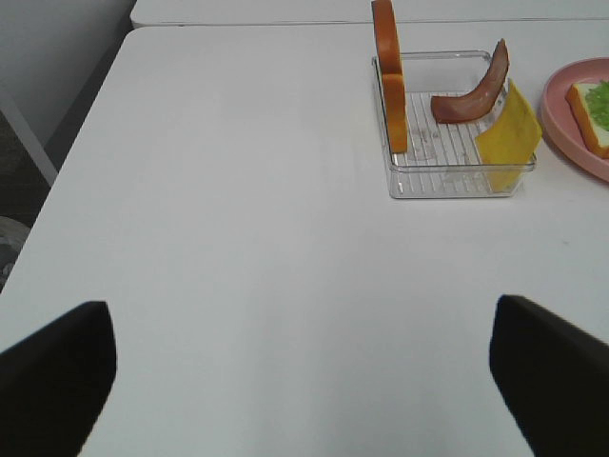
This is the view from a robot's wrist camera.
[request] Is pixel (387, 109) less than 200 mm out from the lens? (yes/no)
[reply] No.
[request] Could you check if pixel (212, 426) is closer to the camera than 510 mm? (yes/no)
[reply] Yes.
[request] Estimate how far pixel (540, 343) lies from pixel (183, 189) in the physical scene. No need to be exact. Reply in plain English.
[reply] In the real scene, pixel (183, 189) and pixel (540, 343) are separated by 425 mm, point to point.
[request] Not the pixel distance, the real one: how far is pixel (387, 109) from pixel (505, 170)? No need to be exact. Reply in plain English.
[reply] The 3D distance between pixel (387, 109) and pixel (505, 170) comes to 125 mm.
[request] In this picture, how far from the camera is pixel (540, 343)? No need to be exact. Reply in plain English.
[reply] The z-distance from the camera to pixel (540, 343) is 100 mm.
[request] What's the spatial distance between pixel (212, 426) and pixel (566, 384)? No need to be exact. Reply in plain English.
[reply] The estimated distance from pixel (566, 384) to pixel (212, 426) is 293 mm.
